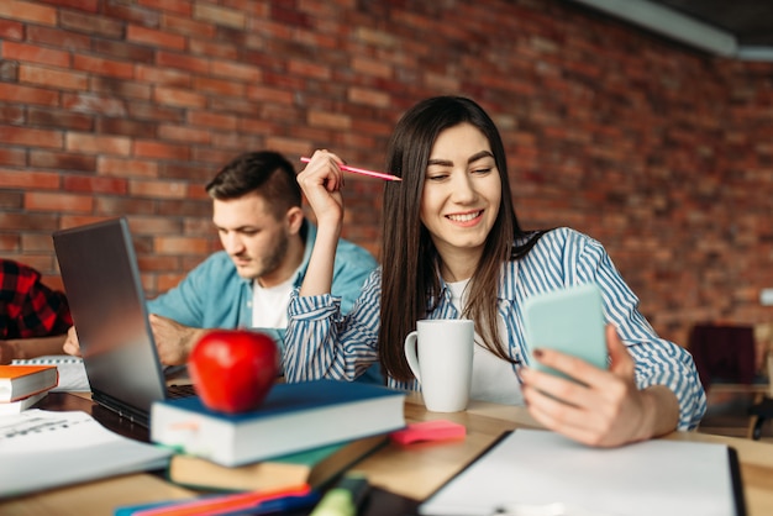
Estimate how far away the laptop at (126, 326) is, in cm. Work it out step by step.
Edge pixels: (74, 227), (149, 425)
Real size ≈ 26.9 cm
Apparent size = √((149 - 74)² + (425 - 227)²) = 212 px
Focal length ≈ 700 px
Depth = focal length × real size / apparent size = 700 × 26.9 / 212 = 88.8 cm
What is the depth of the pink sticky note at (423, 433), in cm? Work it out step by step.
Edge pixels: (390, 435), (465, 428)
Real size ≈ 9.1 cm
Apparent size = √((465 - 390)² + (435 - 428)²) = 75 px
Depth = focal length × real size / apparent size = 700 × 9.1 / 75 = 84.9 cm
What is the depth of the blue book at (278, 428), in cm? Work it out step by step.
Edge pixels: (151, 439), (404, 404)
Real size ≈ 24.9 cm
Apparent size = √((404 - 151)² + (439 - 404)²) = 255 px
Depth = focal length × real size / apparent size = 700 × 24.9 / 255 = 68.4 cm
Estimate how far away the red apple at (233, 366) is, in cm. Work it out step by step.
Edge pixels: (188, 370), (279, 370)
Real size ≈ 8.5 cm
Apparent size = 279 - 188 = 91 px
Depth = focal length × real size / apparent size = 700 × 8.5 / 91 = 65.4 cm
